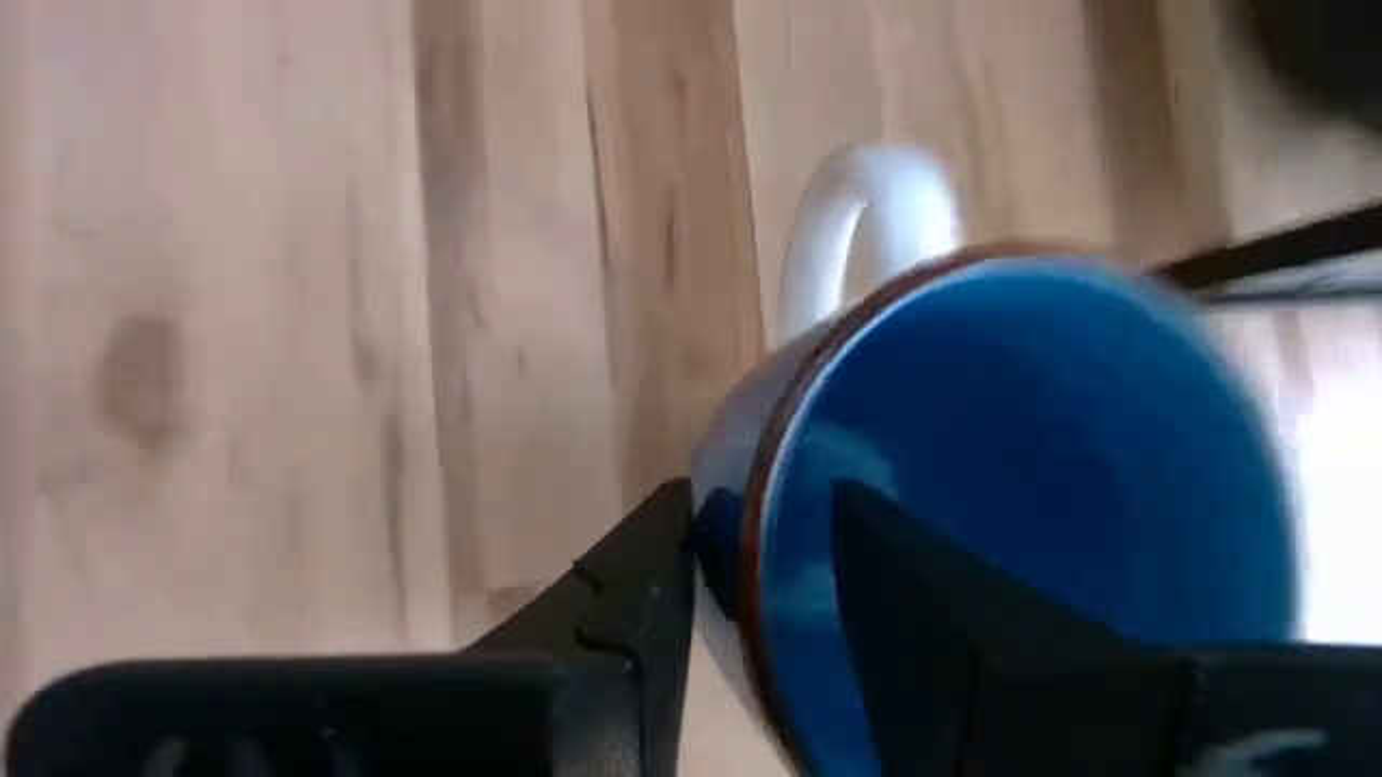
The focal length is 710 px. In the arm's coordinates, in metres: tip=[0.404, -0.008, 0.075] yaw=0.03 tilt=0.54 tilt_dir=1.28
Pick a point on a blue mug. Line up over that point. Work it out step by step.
Blue mug: pixel (1020, 391)
Where the gripper would land: (688, 506)
Gap right in the picture ≈ 0.044 m
Gap up in the picture ≈ 0.020 m
Picture right, in the arm's axes = (cos(yaw), sin(yaw)) = (cos(0.03), sin(0.03)) = (1.000, 0.030)
Picture up, in the arm's axes = (-sin(yaw), cos(yaw)) = (-0.030, 1.000)
Move = gap right × picture right + gap up × picture up = 0.044 × (1.000, 0.030) + 0.020 × (-0.030, 1.000) = (0.043, 0.021) m
Target = tip + move = (0.404, -0.008) + (0.043, 0.021) = (0.447, 0.013) m
Length of the move = √(0.043² + 0.021²) = 0.048 m
Lined up to begin with (within 0.02 m)? 0.048 ≥ 0.02, so no
